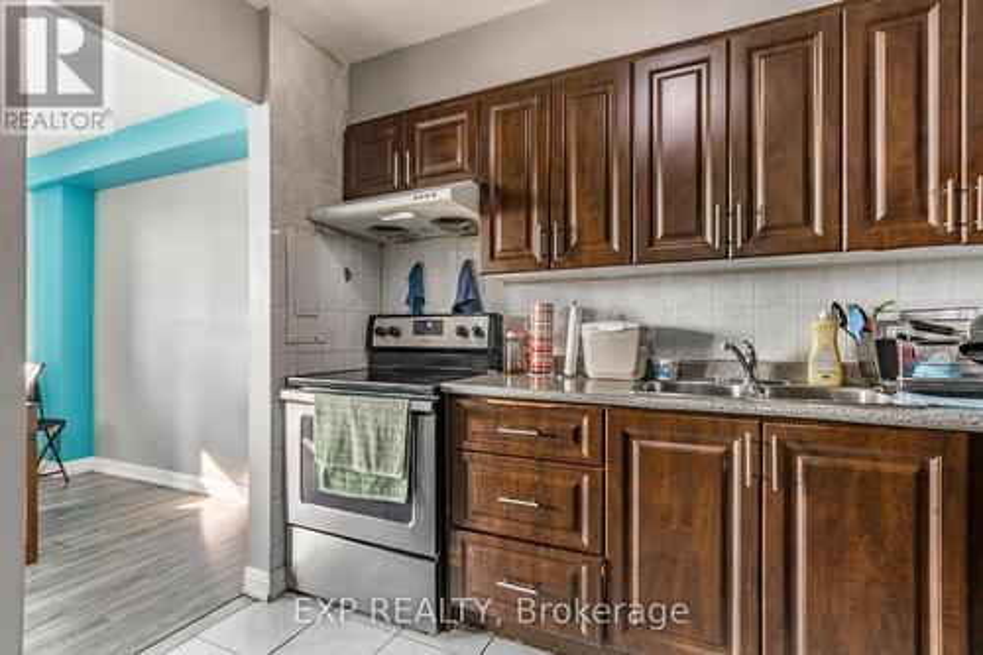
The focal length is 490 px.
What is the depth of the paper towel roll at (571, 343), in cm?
205.0
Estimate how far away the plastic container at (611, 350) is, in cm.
193.9
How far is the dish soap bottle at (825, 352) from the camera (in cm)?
169.6
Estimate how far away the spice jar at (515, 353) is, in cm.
223.8
